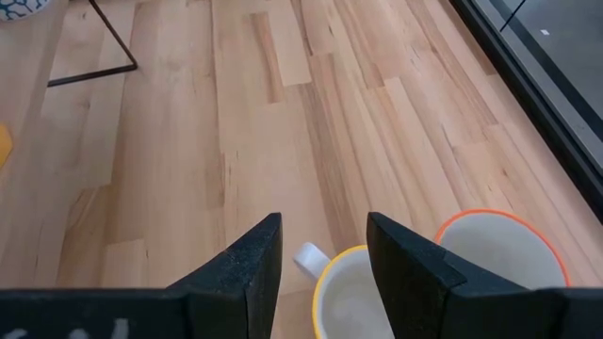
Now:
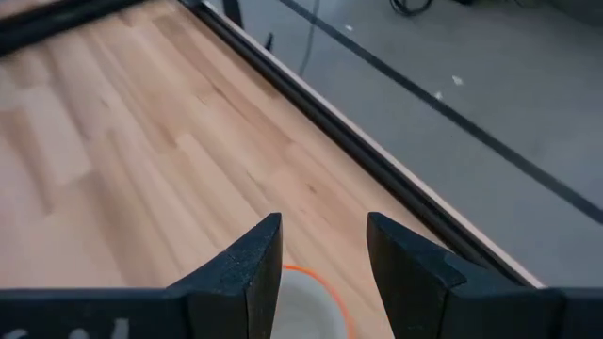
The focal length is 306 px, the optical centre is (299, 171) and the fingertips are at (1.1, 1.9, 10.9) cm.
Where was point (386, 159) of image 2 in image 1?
[598, 164]
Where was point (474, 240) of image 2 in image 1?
out of view
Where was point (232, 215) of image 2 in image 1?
[421, 166]
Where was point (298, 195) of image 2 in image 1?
[488, 171]
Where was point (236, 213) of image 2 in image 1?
[425, 166]
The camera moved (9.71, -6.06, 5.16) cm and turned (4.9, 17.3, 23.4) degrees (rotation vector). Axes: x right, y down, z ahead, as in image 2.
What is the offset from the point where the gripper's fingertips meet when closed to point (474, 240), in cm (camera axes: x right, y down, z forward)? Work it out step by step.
In image 1: out of view, so can't triangulate
Estimated depth ≈ 31.1 cm
Right of the camera ≈ 18.0 cm
Down from the camera ≈ 7.1 cm
From the fingertips = (right, down, depth) - fingertips = (18.0, 7.1, 31.1) - (1.1, 1.9, 10.9) = (16.9, 5.2, 20.2) cm
Between the fingers? no
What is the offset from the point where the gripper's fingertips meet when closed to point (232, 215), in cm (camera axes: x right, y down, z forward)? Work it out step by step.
In image 1: (421, 166)
Lens distortion: small
With the camera's turn undone = (421, 166) rotated by (-4.9, -17.3, -23.4) degrees = (319, 164)
Parallax in x = 319 - 232 = 87 px
Pixels from centre = 319 - 299 = 20 px
Depth = (focal length × move right - pixels from centre × move ahead) / parallax = (306 × 9.71 - 20 × 5.16) / 87 = (2971.26 - 103.2) / 87 = 2868.06 / 87 = 33.0 cm
Right of the camera = (x - centre x) × depth / focal length = (232 - 299) × 33.0 / 306 = -7.2 cm
Down from the camera = (y - centre y) × depth / focal length = (215 - 171) × 33.0 / 306 = 4.7 cm
From the fingertips = (right, down, depth) - fingertips = (-7.2, 4.7, 33.0) - (1.1, 1.9, 10.9) = (-8.3, 2.8, 22.1) cm
Between the fingers? no
